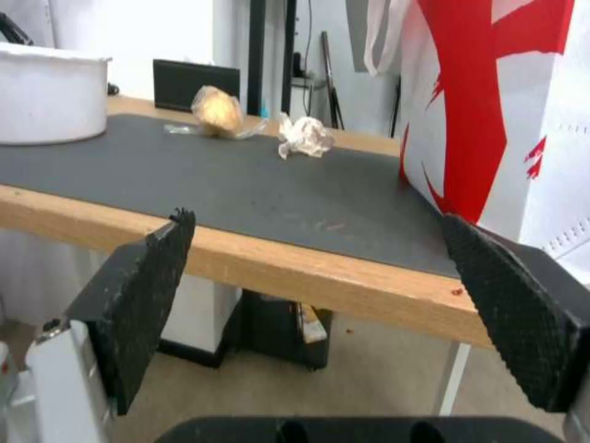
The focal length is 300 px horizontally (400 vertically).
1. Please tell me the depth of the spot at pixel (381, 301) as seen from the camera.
23.6 cm
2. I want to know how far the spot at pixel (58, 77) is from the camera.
39.5 cm
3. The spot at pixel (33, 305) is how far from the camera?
129.1 cm
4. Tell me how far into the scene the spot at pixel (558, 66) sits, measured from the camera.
20.1 cm
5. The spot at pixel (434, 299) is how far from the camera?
23.0 cm
